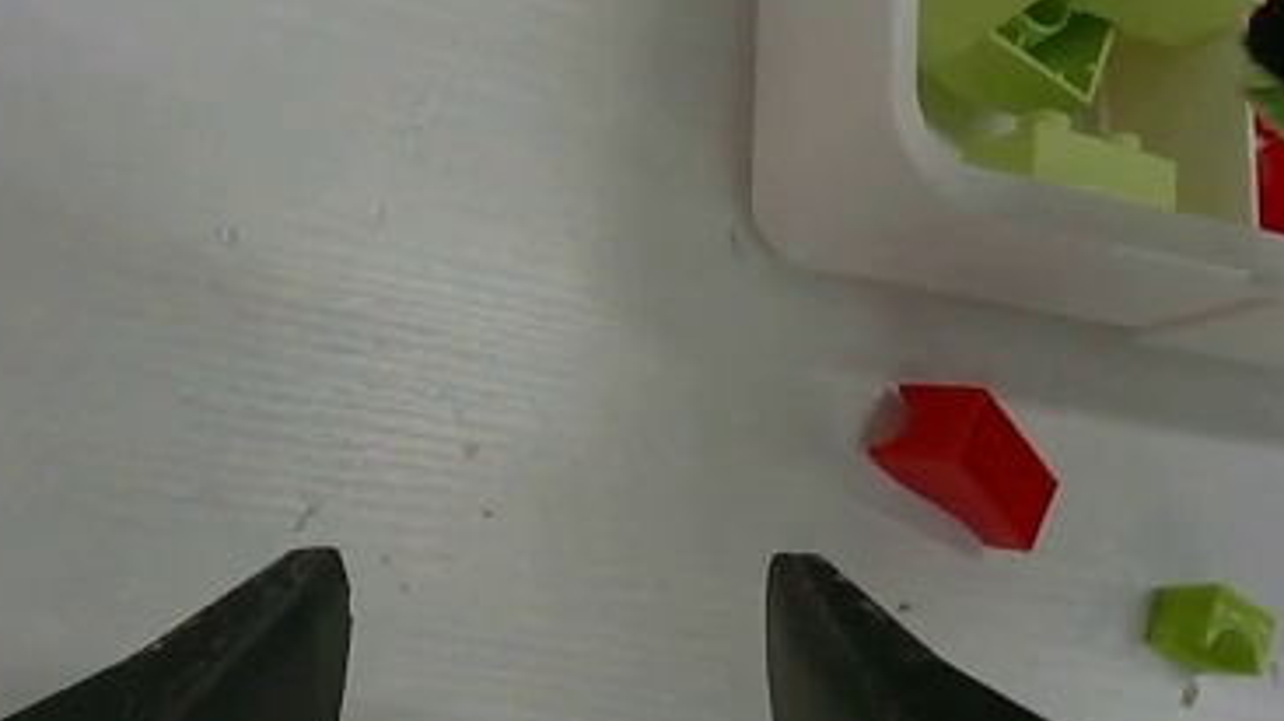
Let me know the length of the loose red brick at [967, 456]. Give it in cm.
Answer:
3.8
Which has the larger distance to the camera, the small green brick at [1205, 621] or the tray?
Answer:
small green brick
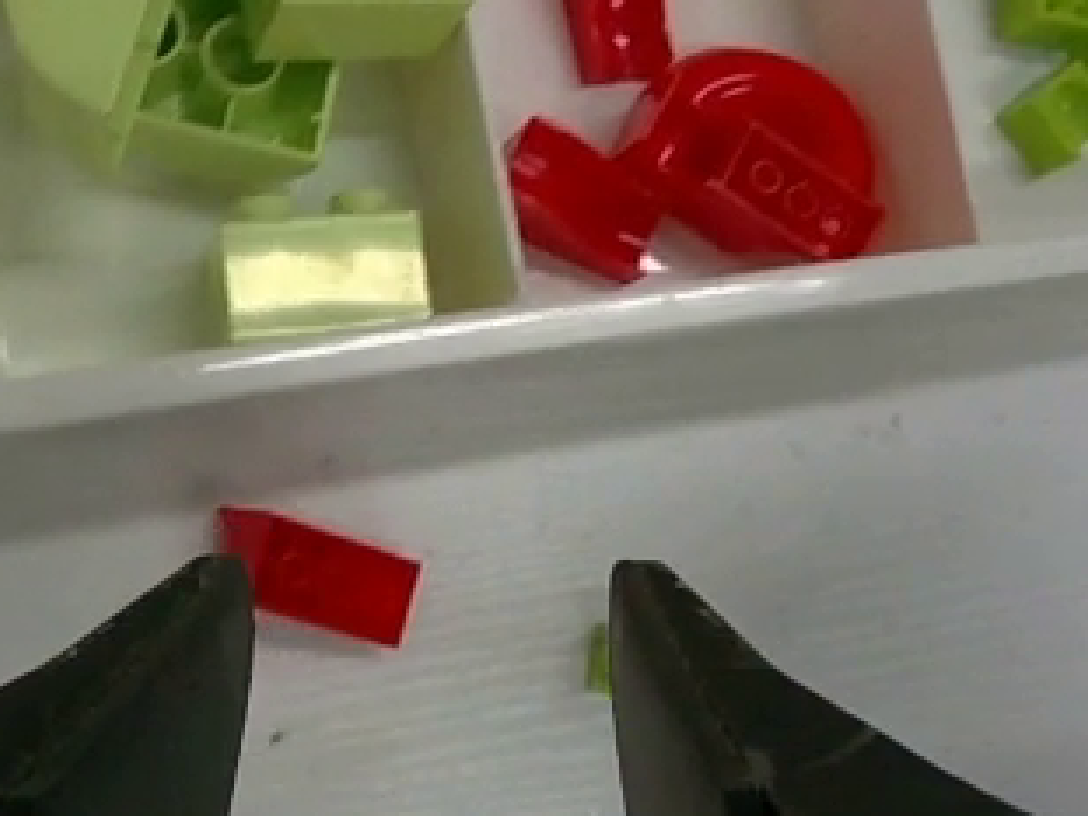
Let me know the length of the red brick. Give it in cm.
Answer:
3.4
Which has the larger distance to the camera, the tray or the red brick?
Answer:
red brick
